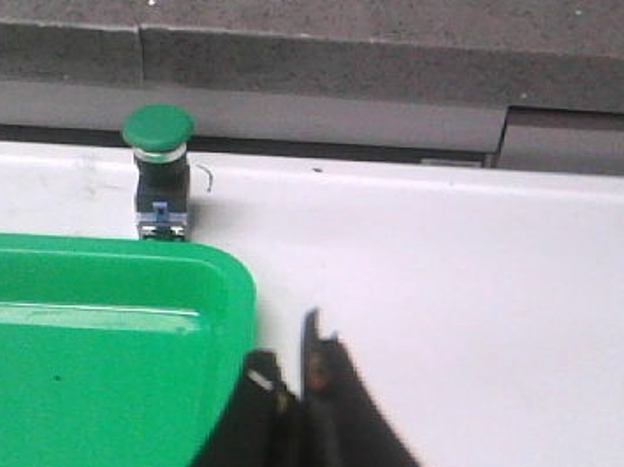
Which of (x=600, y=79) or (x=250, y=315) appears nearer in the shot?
(x=250, y=315)

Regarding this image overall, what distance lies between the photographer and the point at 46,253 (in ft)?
1.46

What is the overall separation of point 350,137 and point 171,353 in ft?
0.65

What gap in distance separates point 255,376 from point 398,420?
32.9cm

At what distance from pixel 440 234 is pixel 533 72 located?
10.8cm

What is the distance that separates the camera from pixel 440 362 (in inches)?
17.67

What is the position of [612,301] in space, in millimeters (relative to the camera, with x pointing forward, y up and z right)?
(487, -37, 165)

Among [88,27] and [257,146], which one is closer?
[88,27]

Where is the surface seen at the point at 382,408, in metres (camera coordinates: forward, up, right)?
(0.427, -0.084, 0.034)

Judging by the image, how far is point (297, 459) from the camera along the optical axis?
9.5 cm

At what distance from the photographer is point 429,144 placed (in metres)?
0.56

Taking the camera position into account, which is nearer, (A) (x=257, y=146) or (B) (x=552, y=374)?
(B) (x=552, y=374)

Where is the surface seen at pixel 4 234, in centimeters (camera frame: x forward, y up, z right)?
(45.2, 0.0, -16.2)

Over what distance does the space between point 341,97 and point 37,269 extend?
204 mm

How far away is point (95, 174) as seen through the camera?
53.9 cm

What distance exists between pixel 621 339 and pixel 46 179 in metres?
0.35

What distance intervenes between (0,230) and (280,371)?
431 mm

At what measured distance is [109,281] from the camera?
0.45m

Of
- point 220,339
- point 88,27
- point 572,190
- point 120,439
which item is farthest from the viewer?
point 572,190

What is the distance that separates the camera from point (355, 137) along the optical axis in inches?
22.11

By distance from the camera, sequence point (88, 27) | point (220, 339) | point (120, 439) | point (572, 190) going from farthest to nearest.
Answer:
point (572, 190), point (88, 27), point (220, 339), point (120, 439)

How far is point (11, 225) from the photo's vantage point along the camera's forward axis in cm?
50.2

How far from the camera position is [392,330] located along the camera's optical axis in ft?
1.51
